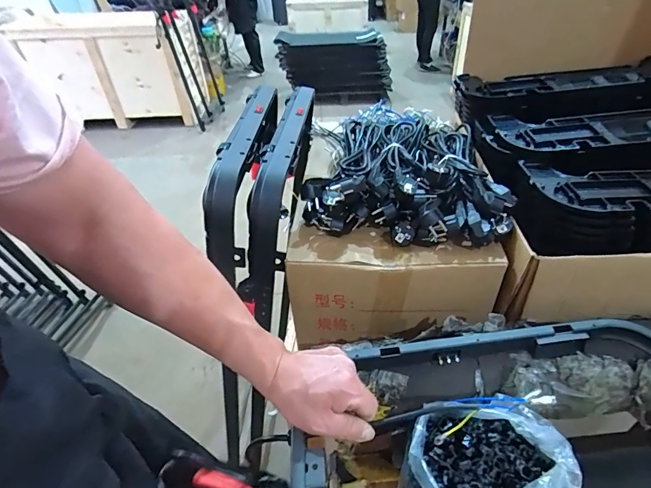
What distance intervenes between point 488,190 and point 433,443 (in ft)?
1.230

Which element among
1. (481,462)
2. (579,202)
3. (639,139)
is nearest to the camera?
(481,462)

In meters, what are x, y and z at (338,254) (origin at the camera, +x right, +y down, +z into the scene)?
(0.022, 0.017, 0.615)

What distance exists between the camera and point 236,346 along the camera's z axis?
41.1 centimetres

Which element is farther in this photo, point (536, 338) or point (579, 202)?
point (579, 202)

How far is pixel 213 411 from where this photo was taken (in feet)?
4.802

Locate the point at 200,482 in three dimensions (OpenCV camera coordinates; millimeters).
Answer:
(-154, 296, 493)

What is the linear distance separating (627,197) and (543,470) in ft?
1.359

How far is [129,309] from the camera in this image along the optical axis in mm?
398

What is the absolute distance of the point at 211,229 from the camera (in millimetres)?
607

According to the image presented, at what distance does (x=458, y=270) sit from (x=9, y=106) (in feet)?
1.720

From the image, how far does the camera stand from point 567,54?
104.2 cm

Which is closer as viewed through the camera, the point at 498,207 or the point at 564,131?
the point at 498,207

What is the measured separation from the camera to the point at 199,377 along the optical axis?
1.519 meters

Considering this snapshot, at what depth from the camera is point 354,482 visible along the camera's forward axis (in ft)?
2.004

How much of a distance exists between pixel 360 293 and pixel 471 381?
20.3 centimetres

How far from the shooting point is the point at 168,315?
0.395m

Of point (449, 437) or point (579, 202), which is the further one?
point (579, 202)

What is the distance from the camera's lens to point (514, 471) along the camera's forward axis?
1.420 ft

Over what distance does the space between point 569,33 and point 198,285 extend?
1112 mm

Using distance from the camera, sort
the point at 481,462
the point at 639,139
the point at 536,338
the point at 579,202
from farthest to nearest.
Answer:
1. the point at 639,139
2. the point at 579,202
3. the point at 536,338
4. the point at 481,462

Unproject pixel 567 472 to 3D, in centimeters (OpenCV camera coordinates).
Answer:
(27.2, 25.7, 41.9)

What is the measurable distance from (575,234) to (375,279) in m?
0.308
